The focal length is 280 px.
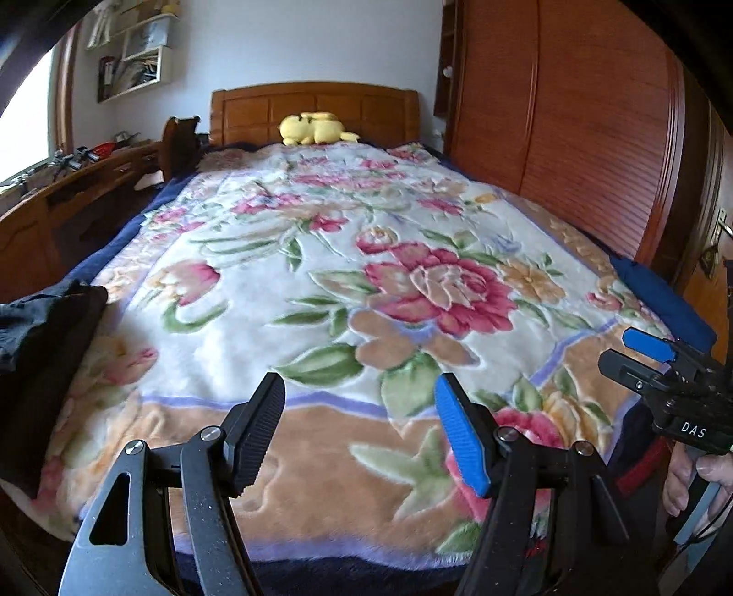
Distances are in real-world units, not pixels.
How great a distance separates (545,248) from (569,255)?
0.069m

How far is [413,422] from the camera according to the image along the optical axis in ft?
0.793

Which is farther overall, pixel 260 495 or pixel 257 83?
pixel 257 83

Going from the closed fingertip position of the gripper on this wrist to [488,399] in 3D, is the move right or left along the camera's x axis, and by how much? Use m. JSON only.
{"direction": "right", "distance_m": 0.138}

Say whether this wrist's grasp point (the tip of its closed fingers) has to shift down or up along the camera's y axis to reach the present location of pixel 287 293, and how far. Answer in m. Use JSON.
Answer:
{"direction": "up", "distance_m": 0.056}

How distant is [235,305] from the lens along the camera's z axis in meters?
0.368

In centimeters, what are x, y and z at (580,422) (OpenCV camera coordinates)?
(25.1, 13.0, 23.1)

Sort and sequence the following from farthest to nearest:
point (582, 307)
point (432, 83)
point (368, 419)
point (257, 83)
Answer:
point (432, 83) → point (257, 83) → point (582, 307) → point (368, 419)

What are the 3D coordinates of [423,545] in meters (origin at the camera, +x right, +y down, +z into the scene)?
(0.046, 0.173, 0.149)

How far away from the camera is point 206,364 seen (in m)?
0.280

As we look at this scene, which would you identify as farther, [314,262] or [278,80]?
[278,80]

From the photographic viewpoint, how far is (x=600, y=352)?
0.315 m

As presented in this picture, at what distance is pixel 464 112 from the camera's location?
127.5cm

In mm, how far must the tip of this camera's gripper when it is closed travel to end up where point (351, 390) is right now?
149

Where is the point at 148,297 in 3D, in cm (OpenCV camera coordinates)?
(-34.7, -1.8, 36.9)

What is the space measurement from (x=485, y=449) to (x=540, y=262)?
0.636 metres

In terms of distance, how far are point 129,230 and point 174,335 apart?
56.2 cm

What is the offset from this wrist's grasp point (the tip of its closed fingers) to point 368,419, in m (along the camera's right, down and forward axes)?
(0.007, 0.066, 0.114)

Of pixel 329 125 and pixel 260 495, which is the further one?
pixel 329 125

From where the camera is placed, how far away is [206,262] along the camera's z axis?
0.460 m

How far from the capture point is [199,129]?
1.412m

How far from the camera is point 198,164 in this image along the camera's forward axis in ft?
3.801

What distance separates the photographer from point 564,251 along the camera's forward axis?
579mm

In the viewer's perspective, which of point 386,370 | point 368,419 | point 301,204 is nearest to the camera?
point 368,419

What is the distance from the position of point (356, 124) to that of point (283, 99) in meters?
0.513

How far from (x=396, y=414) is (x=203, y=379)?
203mm

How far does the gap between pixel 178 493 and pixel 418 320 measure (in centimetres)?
33.3
